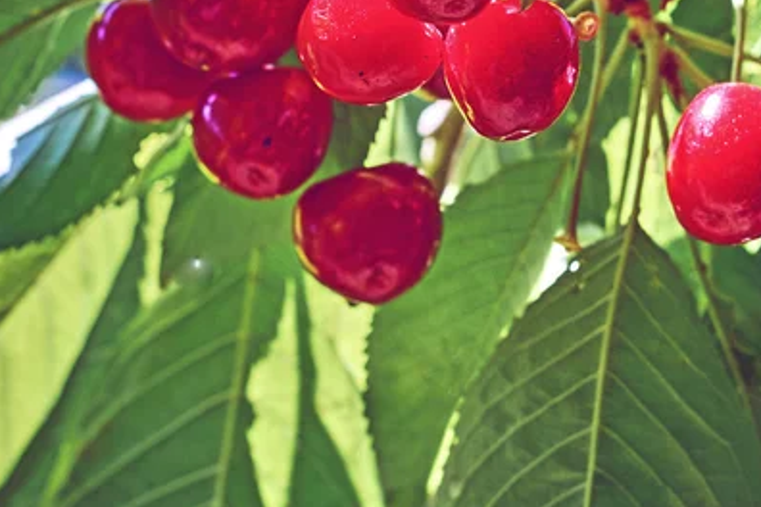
the green leaf @ (454, 317) or the red cherry @ (735, 164) nearer to camera
=> The red cherry
Say the depth of the cherry stem @ (589, 123).
=> 0.286 metres
What's the distance between the cherry stem @ (589, 123) and the red cherry @ (735, 164)?
=> 0.053 metres
